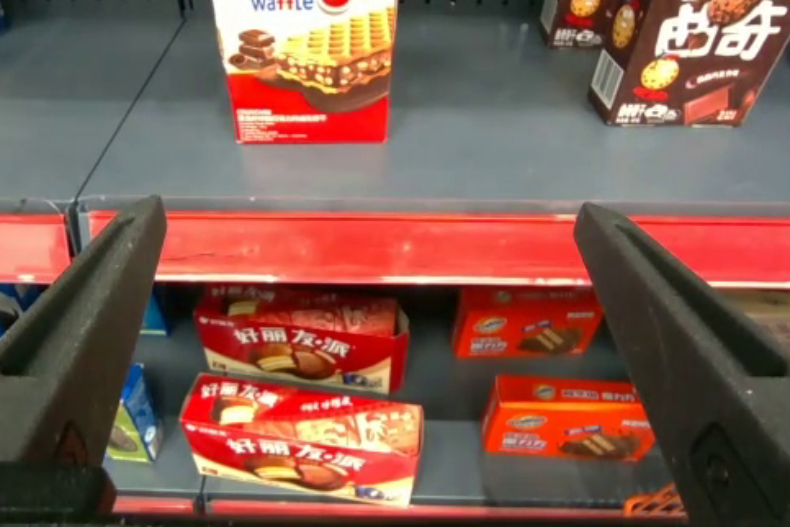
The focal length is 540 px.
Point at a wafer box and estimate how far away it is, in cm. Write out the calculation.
Pixel: (290, 437)
Opposite edges: (180, 422), (418, 457)
Size in pixels = sqrt((418 - 180)^2 + (457 - 422)^2) = 241 px
Real size ≈ 21.2 cm
Depth = focal length * real size / size in pixels = 540 * 21.2 / 241 = 47.5 cm
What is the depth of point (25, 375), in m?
0.077
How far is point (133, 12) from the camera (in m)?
0.478
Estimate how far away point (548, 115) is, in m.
0.339
